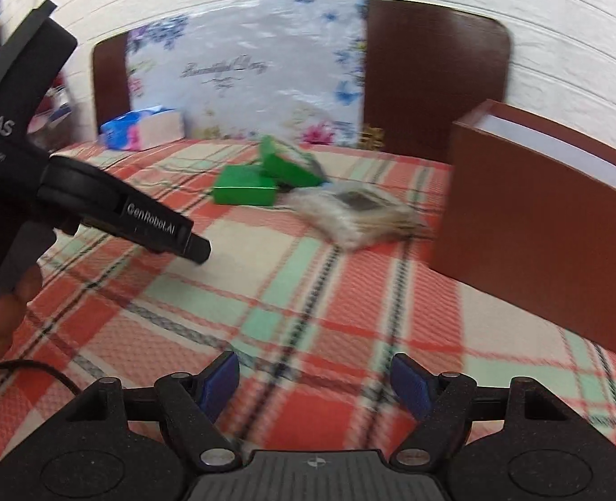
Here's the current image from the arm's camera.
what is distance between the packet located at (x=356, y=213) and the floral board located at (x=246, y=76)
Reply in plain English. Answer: The estimated distance from the floral board located at (x=246, y=76) to the packet located at (x=356, y=213) is 38.3 centimeters.
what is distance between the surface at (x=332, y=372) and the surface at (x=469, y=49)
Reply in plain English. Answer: The estimated distance from the surface at (x=469, y=49) to the surface at (x=332, y=372) is 44.4 centimeters.
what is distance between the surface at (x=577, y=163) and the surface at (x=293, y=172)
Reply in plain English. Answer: The estimated distance from the surface at (x=293, y=172) to the surface at (x=577, y=163) is 29.3 centimeters.
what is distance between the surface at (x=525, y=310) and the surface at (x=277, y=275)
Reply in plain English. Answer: The estimated distance from the surface at (x=277, y=275) to the surface at (x=525, y=310) is 17.1 centimeters.
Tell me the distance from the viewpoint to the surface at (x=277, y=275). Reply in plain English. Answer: The surface at (x=277, y=275) has a depth from the camera of 21.9 centimeters.
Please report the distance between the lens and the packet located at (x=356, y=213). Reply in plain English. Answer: In this image, the depth of the packet located at (x=356, y=213) is roughly 24.1 centimeters.
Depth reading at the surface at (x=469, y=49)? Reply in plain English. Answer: The camera sees the surface at (x=469, y=49) at a depth of 35.6 centimeters.
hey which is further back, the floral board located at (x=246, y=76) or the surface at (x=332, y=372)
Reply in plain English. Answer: Of the floral board located at (x=246, y=76) and the surface at (x=332, y=372), the more remote from the camera is the floral board located at (x=246, y=76).
